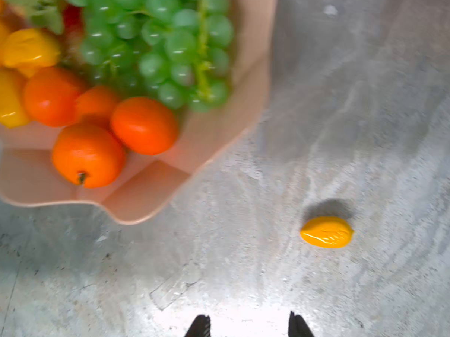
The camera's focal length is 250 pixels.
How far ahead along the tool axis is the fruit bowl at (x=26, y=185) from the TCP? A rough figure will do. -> 10 cm
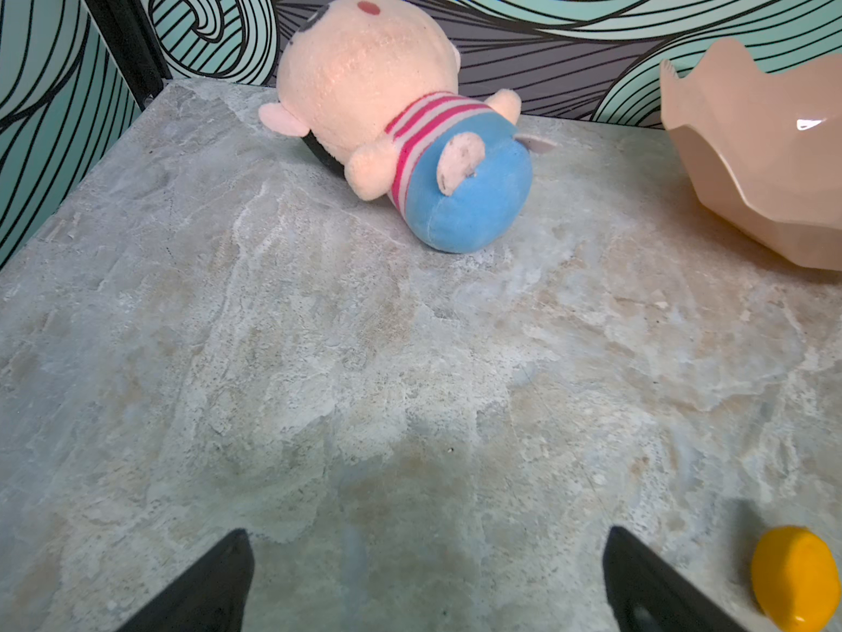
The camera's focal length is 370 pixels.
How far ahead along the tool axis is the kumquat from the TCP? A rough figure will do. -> 2 cm
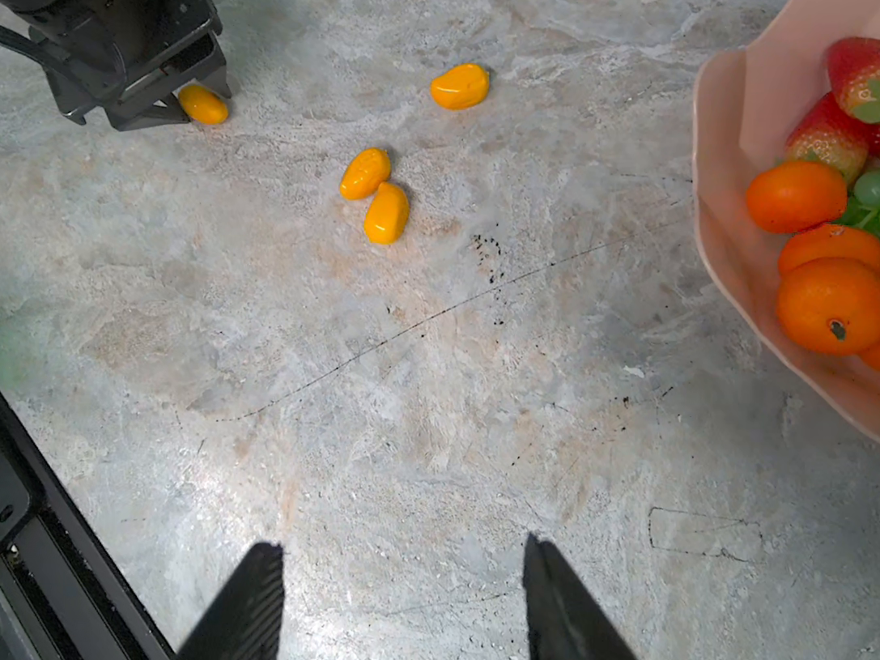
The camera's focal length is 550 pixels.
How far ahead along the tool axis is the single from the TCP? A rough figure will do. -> 31 cm
